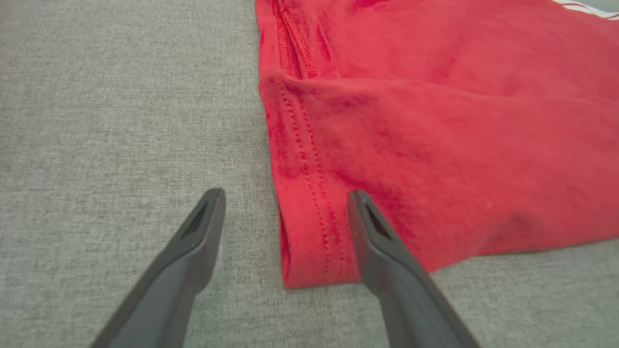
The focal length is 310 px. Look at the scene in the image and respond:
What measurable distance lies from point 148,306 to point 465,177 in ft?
0.367

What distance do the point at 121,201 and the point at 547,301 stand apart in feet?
0.554

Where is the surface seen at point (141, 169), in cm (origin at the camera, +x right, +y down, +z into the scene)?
(-6.8, -0.2, 11.8)

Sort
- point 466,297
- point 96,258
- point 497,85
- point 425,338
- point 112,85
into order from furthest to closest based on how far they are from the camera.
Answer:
point 497,85
point 112,85
point 466,297
point 96,258
point 425,338

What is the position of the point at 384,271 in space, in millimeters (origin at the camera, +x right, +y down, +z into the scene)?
(19, 24, 78)

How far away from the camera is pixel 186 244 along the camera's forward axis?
0.250 feet

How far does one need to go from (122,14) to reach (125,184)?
0.420ft

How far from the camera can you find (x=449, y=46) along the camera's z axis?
0.671 ft

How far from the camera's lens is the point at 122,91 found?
14.0 centimetres

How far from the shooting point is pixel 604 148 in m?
0.152

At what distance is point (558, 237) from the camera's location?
13.3 centimetres

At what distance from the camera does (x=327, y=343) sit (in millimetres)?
100

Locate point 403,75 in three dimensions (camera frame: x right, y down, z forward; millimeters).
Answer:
(52, -55, 179)

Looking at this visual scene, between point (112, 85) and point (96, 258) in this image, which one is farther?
point (112, 85)

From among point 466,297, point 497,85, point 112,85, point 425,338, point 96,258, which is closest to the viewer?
point 425,338

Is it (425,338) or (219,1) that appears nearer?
(425,338)

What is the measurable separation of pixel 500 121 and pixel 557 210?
4.3cm

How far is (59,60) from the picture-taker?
0.144 meters

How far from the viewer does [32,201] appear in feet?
0.335

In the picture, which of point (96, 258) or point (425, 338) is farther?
point (96, 258)

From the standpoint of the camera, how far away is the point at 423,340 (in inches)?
2.46

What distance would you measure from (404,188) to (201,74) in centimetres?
11.4

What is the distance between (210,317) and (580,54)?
0.940 ft
